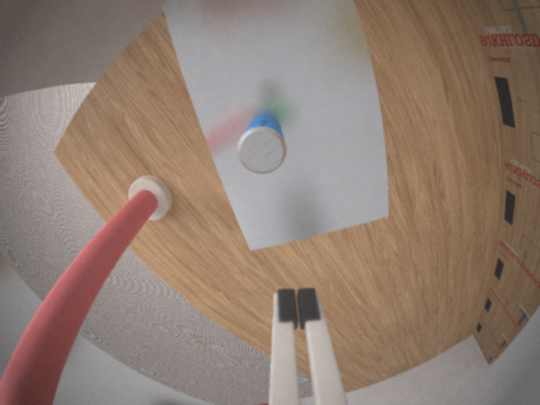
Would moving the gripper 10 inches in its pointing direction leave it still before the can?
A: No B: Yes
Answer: A: No
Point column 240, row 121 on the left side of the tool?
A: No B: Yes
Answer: B: Yes
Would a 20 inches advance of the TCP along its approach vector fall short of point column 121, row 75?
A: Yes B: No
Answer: B: No
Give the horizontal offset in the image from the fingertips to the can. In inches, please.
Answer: Left by 0.7 inches
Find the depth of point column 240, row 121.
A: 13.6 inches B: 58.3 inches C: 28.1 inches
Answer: A: 13.6 inches
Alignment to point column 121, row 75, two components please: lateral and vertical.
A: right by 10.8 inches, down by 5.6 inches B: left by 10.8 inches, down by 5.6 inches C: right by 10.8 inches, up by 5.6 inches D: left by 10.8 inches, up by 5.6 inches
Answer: D: left by 10.8 inches, up by 5.6 inches
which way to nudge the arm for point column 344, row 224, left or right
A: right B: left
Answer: A: right
